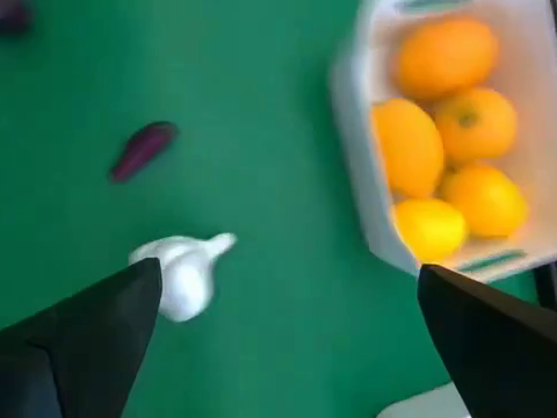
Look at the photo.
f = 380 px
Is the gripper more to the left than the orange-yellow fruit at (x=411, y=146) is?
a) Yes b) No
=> a
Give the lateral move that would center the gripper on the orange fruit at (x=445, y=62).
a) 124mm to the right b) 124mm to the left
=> a
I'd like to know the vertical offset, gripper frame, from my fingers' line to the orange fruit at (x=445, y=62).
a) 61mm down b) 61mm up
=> b
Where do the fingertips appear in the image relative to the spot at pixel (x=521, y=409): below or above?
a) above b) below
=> a
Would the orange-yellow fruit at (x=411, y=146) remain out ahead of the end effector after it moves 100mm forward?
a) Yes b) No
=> a
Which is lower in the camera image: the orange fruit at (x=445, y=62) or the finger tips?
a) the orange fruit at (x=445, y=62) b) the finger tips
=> b
